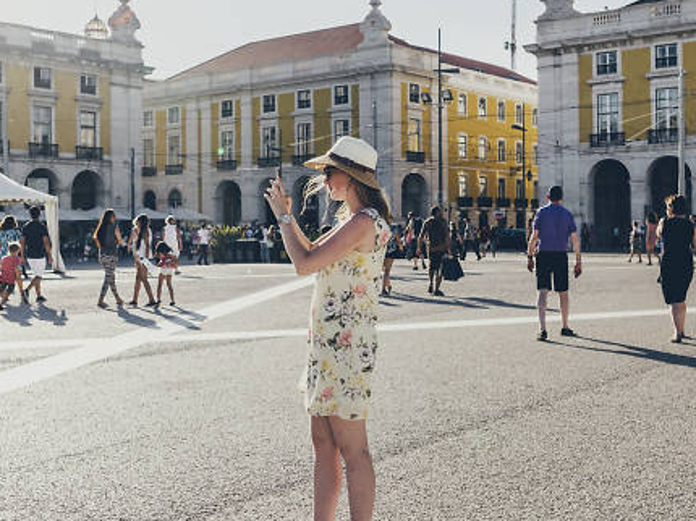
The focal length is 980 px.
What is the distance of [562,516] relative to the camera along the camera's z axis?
4.41 m

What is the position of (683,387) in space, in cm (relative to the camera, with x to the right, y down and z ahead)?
(264, 100, 786)

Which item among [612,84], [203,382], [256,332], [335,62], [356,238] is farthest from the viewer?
[335,62]

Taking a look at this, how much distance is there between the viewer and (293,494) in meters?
4.76

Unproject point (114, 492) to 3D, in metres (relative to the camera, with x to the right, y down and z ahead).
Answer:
(-1.14, 1.13, 4.74)

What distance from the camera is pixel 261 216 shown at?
59529mm

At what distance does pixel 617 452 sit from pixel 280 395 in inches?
106

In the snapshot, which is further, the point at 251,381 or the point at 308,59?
the point at 308,59

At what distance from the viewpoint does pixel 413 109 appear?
58.2m

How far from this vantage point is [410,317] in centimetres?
1359

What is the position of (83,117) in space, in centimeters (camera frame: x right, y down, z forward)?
(-1422, -769, 5222)

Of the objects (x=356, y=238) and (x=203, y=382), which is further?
(x=203, y=382)

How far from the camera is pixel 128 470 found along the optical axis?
5.17 meters

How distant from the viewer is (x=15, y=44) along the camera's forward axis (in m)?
48.9

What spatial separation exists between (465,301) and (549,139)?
3464 centimetres

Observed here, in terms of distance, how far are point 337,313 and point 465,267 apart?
85.5 ft

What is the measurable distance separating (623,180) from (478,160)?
15.7 metres

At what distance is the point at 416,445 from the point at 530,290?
13.6 m

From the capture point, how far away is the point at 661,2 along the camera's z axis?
46.9 metres

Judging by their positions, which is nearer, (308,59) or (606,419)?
(606,419)

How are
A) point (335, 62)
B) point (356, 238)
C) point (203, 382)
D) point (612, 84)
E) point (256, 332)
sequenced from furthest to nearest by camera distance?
point (335, 62)
point (612, 84)
point (256, 332)
point (203, 382)
point (356, 238)

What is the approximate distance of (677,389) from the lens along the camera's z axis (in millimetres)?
7789

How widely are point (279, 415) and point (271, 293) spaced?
11.5 meters
